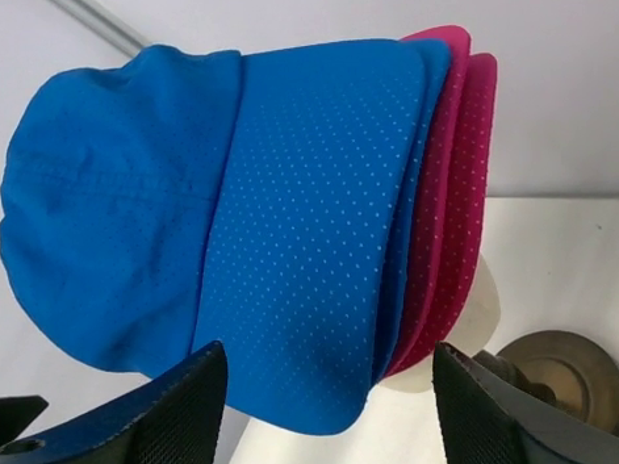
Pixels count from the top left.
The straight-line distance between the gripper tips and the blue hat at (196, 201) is 88 millimeters.
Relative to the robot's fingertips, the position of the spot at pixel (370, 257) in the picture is higher.
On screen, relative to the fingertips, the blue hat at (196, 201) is higher.
